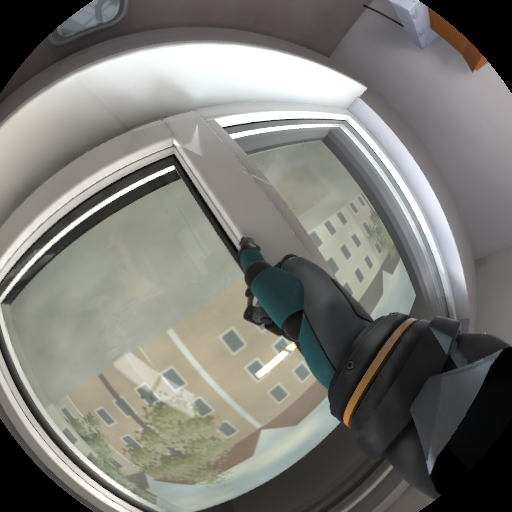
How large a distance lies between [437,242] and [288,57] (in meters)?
0.848

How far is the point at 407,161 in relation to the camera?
0.470 m

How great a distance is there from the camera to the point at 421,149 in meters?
0.712

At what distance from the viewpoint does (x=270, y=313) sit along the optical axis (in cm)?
10.4

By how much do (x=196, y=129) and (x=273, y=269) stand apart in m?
0.250

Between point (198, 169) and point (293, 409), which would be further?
point (293, 409)

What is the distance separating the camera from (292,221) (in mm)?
255

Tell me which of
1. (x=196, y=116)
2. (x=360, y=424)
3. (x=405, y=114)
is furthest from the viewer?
(x=405, y=114)

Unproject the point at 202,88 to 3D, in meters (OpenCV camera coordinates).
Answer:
(-0.098, -0.308, 0.225)

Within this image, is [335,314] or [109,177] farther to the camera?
[109,177]

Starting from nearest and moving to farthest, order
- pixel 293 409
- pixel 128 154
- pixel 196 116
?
pixel 128 154, pixel 196 116, pixel 293 409

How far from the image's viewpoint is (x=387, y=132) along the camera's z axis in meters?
0.467

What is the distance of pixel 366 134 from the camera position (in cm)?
51.1

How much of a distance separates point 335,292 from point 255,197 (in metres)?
0.164

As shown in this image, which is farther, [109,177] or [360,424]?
[109,177]

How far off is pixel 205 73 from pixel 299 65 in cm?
23.5

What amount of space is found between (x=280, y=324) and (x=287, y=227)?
0.147 m

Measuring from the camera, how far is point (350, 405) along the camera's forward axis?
0.144 feet

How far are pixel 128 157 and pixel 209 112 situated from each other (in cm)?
18.9

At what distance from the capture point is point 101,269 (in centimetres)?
145.3

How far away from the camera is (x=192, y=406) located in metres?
1.381

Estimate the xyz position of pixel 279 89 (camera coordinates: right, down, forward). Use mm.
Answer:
(58, -412, 316)

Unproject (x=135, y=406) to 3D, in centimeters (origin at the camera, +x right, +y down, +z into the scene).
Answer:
(-128.5, 160.5, 116.5)
